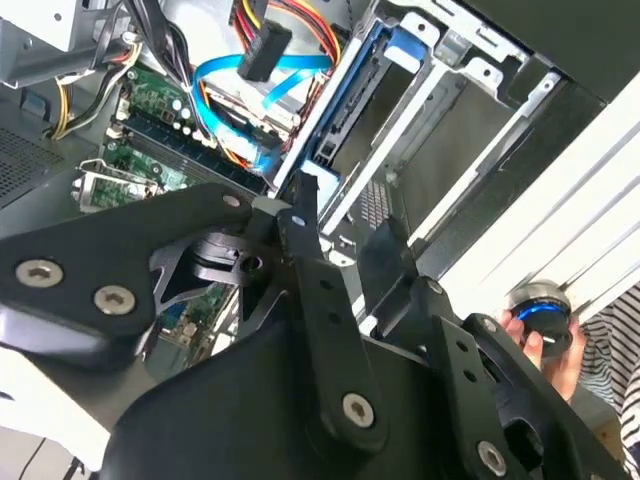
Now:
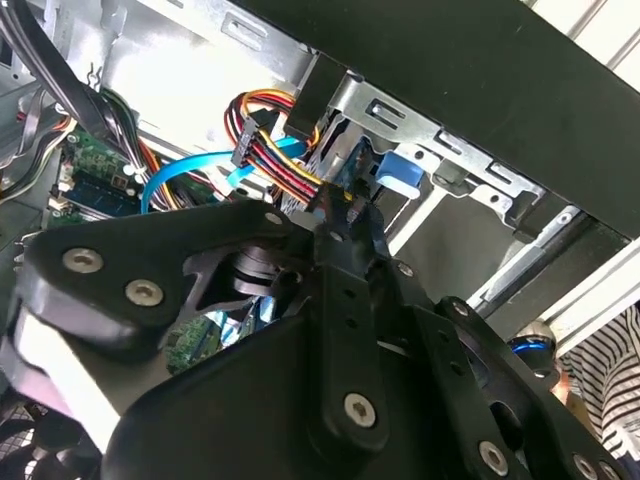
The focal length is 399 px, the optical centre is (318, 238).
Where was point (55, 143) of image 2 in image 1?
[117, 77]
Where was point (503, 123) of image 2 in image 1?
out of view
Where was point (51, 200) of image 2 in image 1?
[108, 130]
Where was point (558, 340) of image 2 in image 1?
[573, 309]
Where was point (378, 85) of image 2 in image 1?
out of view
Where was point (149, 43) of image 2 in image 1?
out of view
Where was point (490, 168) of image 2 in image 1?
[479, 32]
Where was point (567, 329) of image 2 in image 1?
[582, 298]
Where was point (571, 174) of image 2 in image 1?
[548, 33]
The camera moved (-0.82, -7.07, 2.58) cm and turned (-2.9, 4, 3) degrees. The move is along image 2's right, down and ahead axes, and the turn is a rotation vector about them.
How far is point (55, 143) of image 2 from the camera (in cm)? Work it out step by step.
In image 1: (117, 77)
Lens distortion: small
Corrected for the turn = (117, 77) rotated by (2.9, -4, -3) degrees = (66, 58)
Shift in y = 58 - 143 = -85 px
Pixels from centre = 58 - 238 = -180 px
Depth = (focal length * move down - pixels from centre * move ahead) / shift = (399 * (-7.07) - (-180) * 2.58) / (-85) = (-2820.93 - (-464.4)) / (-85) = -2356.53 / (-85) = 27.7 cm
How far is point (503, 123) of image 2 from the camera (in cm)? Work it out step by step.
In image 1: out of view, so can't triangulate
Depth ~ 11.7 cm
